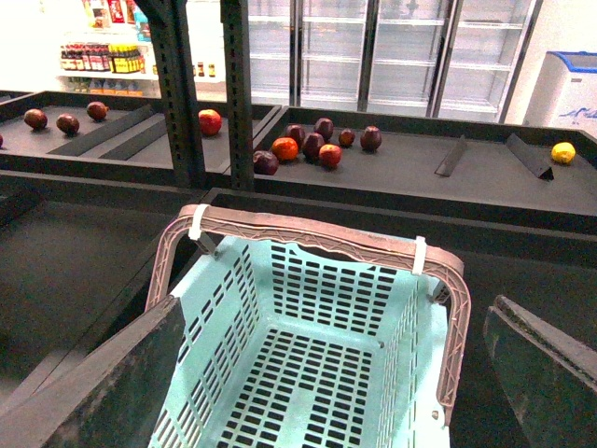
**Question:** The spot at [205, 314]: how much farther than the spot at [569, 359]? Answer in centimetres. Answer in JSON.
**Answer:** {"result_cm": 36.9}

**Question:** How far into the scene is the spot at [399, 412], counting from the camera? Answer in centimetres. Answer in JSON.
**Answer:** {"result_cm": 39.3}

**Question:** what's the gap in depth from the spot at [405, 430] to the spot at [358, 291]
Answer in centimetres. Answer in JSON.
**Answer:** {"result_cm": 21.5}

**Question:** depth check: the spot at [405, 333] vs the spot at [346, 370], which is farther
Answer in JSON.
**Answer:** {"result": "spot at [346, 370]"}

